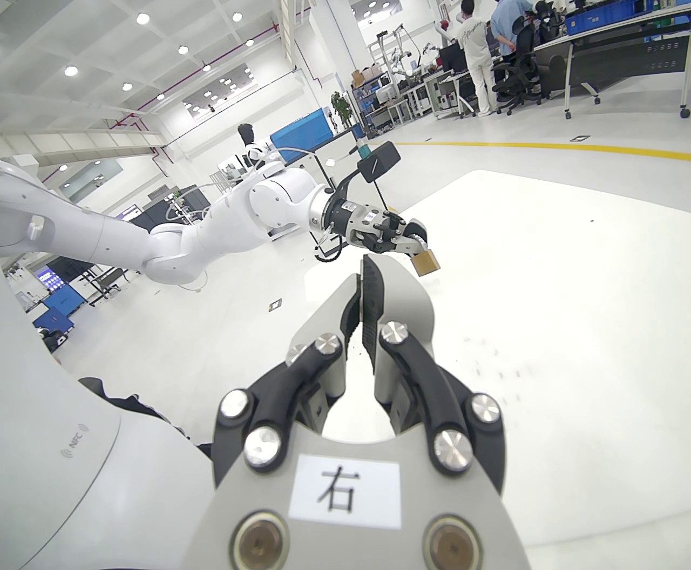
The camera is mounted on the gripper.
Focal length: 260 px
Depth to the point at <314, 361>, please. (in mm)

Looks like 78mm.

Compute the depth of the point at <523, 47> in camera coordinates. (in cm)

Depth: 316.7cm.

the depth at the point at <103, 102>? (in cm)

444.3cm from the camera.

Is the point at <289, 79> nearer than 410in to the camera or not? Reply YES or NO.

YES

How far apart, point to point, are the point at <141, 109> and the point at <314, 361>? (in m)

Close to 8.281m.

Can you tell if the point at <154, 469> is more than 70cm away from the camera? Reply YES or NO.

NO

